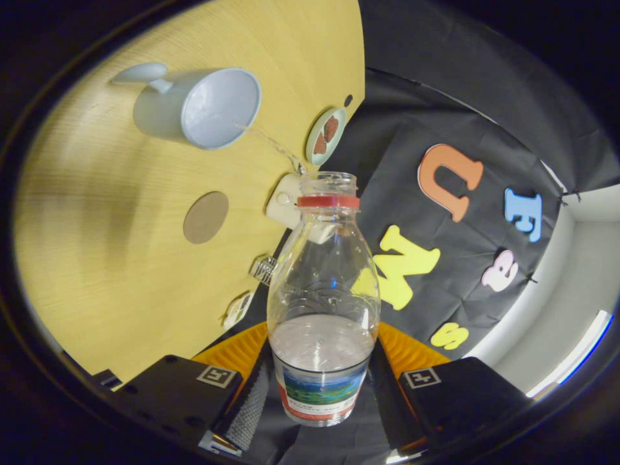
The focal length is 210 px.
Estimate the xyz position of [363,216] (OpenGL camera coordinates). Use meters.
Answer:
(0.205, 0.071, -0.798)

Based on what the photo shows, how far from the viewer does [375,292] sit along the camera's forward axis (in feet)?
0.328

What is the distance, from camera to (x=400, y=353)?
0.086m

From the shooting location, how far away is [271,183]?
0.508 meters

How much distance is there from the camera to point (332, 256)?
96 mm

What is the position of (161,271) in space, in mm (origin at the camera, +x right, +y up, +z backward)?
(-283, -80, -324)

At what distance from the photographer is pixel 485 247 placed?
0.749 meters

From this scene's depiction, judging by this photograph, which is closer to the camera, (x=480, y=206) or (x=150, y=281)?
(x=150, y=281)

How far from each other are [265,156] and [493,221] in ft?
3.319

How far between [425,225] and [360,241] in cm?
80.6

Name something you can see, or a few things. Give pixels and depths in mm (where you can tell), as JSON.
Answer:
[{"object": "clear bottle", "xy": [323, 303]}, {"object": "wooden table", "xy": [96, 259]}, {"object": "white cup", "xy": [196, 106], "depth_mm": 110}, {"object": "round coaster", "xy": [205, 217], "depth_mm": 368}]

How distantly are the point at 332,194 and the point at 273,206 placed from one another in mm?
422

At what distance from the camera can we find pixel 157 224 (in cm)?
26.6

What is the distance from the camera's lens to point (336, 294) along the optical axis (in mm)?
91

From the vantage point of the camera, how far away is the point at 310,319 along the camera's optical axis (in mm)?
91

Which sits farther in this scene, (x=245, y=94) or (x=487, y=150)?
(x=487, y=150)

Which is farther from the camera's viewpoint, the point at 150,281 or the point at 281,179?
the point at 281,179

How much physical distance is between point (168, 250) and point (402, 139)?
876 mm
